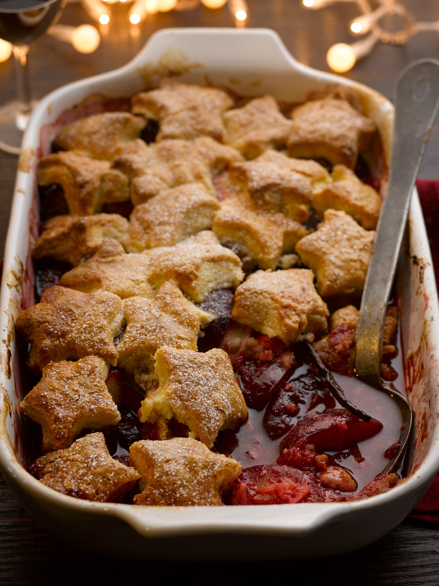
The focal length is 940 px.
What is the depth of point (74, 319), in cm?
53.8
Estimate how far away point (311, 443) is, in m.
0.517
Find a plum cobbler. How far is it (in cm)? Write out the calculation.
Position in the image: (205, 304)
Opposite edges: (193, 504), (220, 90)
Size in pixels = sqrt((220 - 193)^2 + (504 - 90)^2) = 415 px
Physical size ≈ 24.7 cm
Depth = focal length * physical size / size in pixels = 940 * 24.7 / 415 = 55.9 cm
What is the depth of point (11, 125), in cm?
77.2
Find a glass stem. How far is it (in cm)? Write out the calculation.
Position in the image: (22, 77)
Opposite edges: (19, 45), (25, 115)
Size in pixels = sqrt((25 - 19)^2 + (115 - 45)^2) = 70 px
Physical size ≈ 5.5 cm
Depth = focal length * physical size / size in pixels = 940 * 5.5 / 70 = 73.9 cm
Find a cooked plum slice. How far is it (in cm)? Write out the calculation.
Position in the image: (330, 430)
Opposite edges: (281, 440), (382, 425)
Size in pixels = sqrt((382 - 281)^2 + (440 - 425)^2) = 102 px
Physical size ≈ 5.7 cm
Depth = focal length * physical size / size in pixels = 940 * 5.7 / 102 = 52.5 cm
